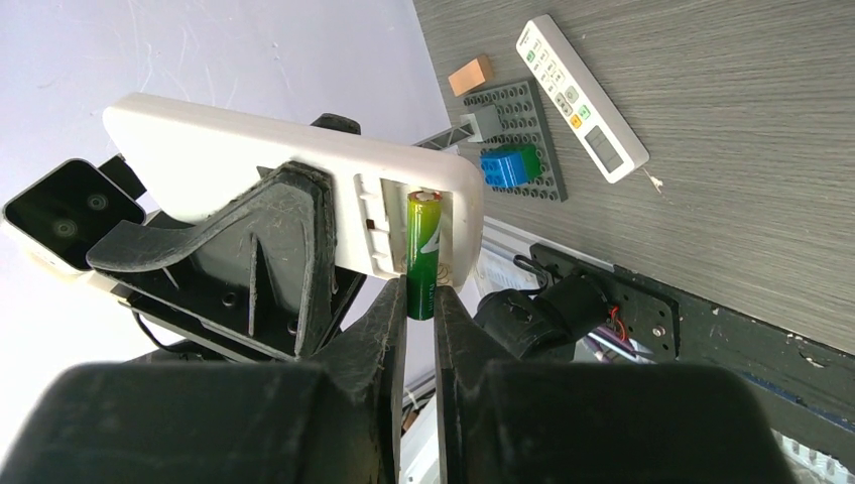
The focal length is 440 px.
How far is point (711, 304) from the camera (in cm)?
35.0
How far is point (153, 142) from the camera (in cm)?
14.5
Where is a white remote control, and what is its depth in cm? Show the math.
Position in the image: (601, 128)
Opposite edges: (560, 110), (598, 84)
Apparent span = √((598 − 560)² + (110 − 84)²) = 46 px
Real span ≈ 3.5 cm
Depth = focal length × real span / apparent span = 440 × 3.5 / 46 = 33.5 cm
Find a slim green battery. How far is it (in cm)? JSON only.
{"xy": [422, 201], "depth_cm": 12.0}
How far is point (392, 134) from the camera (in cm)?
64.2
